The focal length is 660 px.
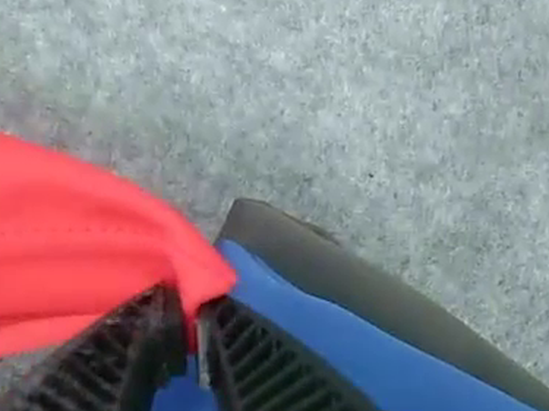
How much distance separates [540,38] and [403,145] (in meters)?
0.07

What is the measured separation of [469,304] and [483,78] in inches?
3.09

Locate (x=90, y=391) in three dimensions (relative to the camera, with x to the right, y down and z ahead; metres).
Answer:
(-0.029, 0.029, 0.101)

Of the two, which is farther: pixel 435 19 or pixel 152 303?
pixel 435 19

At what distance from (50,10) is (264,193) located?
3.29 inches

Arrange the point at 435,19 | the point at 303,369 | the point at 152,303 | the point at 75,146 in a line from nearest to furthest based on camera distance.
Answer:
1. the point at 303,369
2. the point at 152,303
3. the point at 75,146
4. the point at 435,19

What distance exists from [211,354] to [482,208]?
0.14 metres

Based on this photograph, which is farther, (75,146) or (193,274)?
(75,146)

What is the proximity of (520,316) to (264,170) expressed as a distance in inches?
4.19

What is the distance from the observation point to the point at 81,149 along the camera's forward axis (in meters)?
0.19

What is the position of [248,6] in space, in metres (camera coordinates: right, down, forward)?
(-0.008, -0.063, 0.210)

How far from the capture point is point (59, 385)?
100 mm

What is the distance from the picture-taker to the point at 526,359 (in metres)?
0.24

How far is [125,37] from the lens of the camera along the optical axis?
0.645ft

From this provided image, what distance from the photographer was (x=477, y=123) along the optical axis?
0.24 meters

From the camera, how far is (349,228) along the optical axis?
0.22 m

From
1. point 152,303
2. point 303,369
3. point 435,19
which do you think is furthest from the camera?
point 435,19

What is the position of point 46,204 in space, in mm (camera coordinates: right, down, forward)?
(-49, 0, 141)

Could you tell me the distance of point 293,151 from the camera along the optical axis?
0.21m

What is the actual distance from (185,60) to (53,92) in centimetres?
4.1

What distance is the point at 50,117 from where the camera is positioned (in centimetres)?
18.9

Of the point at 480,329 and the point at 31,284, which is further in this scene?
the point at 480,329

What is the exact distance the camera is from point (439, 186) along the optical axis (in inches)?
9.08
